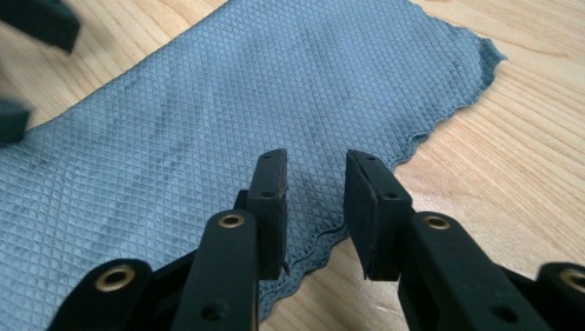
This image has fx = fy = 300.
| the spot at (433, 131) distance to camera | 127 mm |
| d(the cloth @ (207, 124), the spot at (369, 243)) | 86 mm |
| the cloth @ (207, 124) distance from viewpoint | 130 mm |
